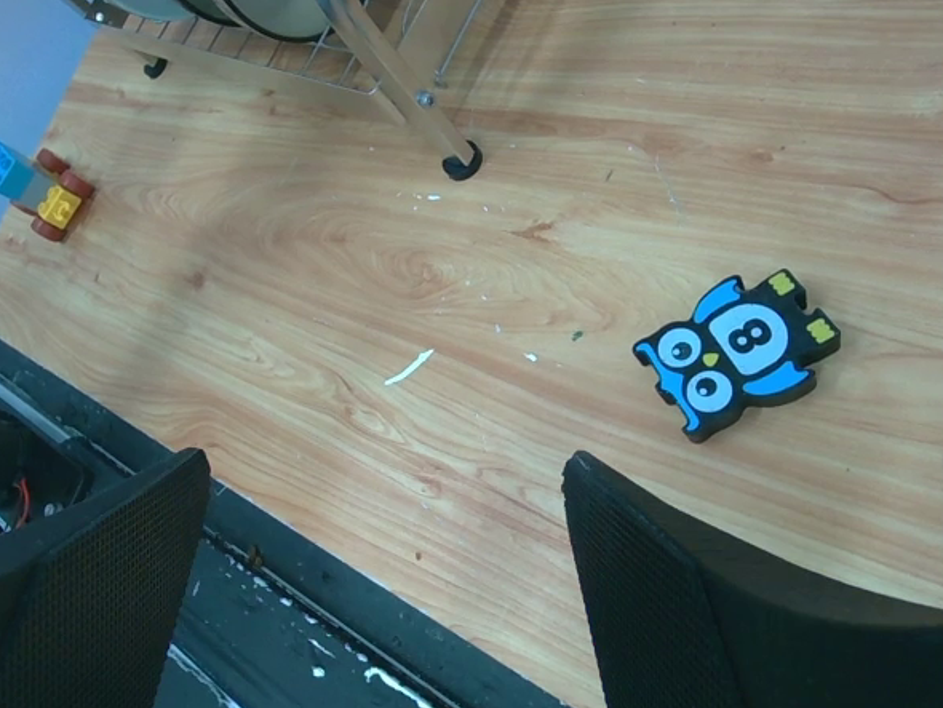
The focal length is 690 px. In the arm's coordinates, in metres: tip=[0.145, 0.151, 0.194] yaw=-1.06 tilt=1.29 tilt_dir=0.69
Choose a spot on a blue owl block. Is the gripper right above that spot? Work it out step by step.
Blue owl block: at (729, 357)
Spot straight below the gripper: (617, 552)
Offset right in the picture ~ 0.059 m
Offset up in the picture ~ 0.072 m
Picture right, in the arm's axes = (cos(yaw), sin(yaw)) = (cos(-1.06), sin(-1.06)) = (0.489, -0.872)
Picture up, in the arm's axes = (-sin(yaw), cos(yaw)) = (0.872, 0.489)
Move = offset right * picture right + offset up * picture up = 0.059 * (0.489, -0.872) + 0.072 * (0.872, 0.489) = (0.092, -0.016) m
Goal = tip + move = (0.145, 0.151) + (0.092, -0.016) = (0.237, 0.135) m
Length of the move = sqrt(0.092**2 + (-0.016)**2) = 0.093 m
Lined up (within 0.02 m)? 0.093 >= 0.02, so no
